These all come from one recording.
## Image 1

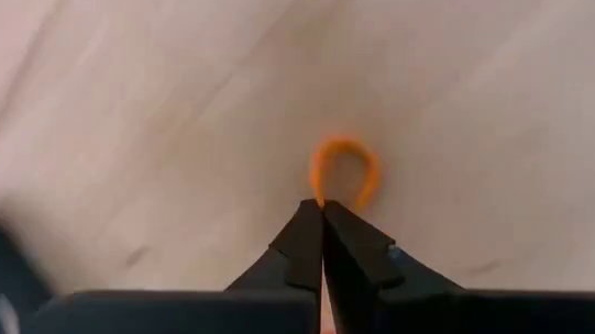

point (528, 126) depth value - 10.3 cm
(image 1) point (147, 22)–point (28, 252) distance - 8.9 cm
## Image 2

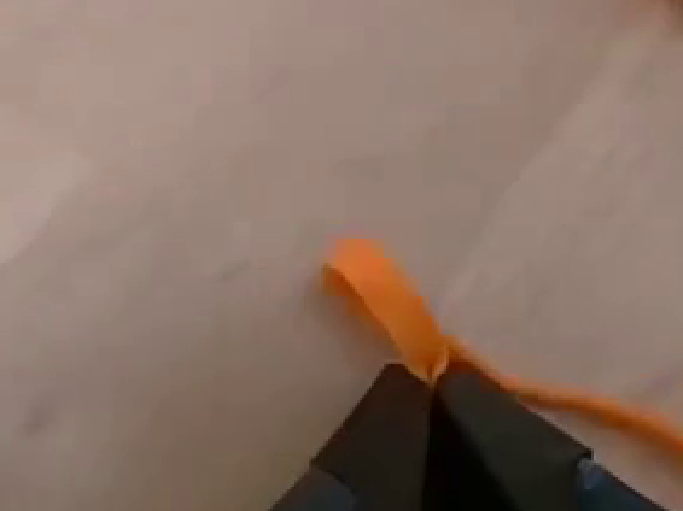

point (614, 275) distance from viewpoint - 11.4 cm
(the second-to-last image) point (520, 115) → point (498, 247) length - 4.4 cm
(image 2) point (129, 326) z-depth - 10.0 cm
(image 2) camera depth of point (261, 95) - 10.8 cm
